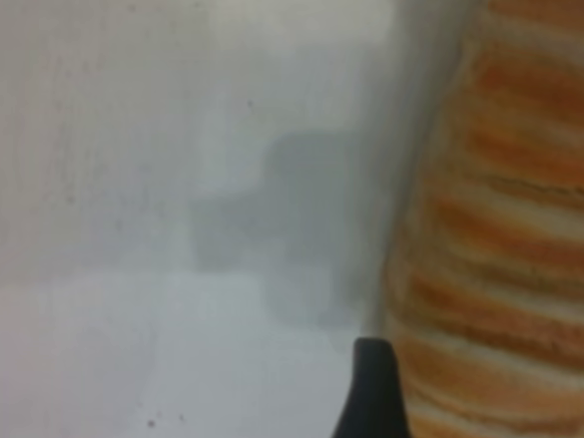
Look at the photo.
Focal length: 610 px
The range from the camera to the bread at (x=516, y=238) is 0.12 m.
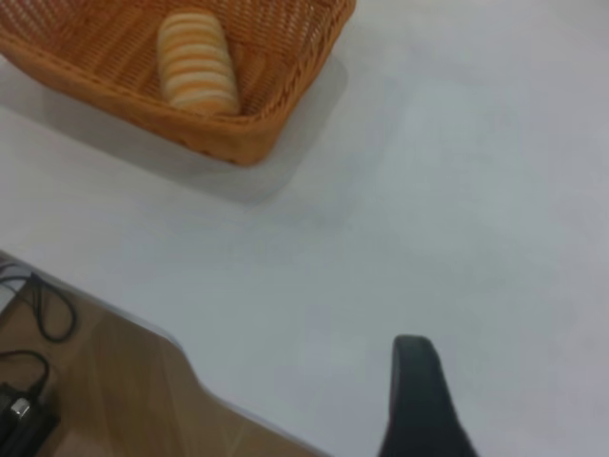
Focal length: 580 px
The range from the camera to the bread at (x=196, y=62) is 0.50 m.
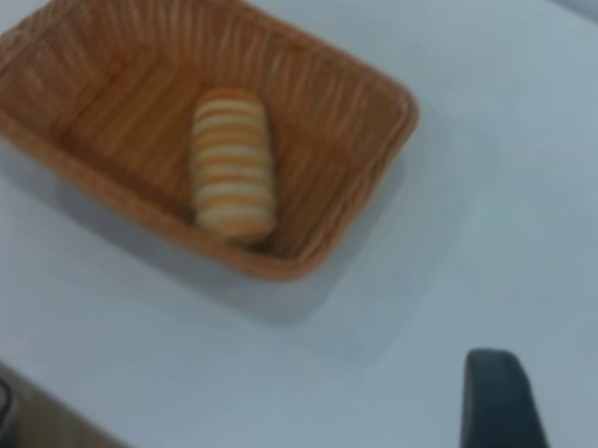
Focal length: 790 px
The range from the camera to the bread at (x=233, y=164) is 0.61 m.
